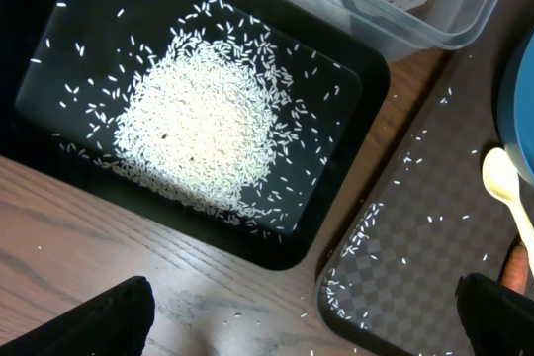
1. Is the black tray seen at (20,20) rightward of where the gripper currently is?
No.
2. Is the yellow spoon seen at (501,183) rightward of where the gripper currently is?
Yes.
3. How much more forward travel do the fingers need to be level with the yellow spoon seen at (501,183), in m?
Approximately 0.191 m.
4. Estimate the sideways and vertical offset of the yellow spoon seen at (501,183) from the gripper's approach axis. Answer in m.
0.183 m right and 0.061 m down.
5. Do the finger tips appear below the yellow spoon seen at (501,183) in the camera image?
Yes.
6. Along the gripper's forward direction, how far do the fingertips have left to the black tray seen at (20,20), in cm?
Approximately 18.6 cm.
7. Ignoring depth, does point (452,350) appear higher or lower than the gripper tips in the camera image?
Lower.
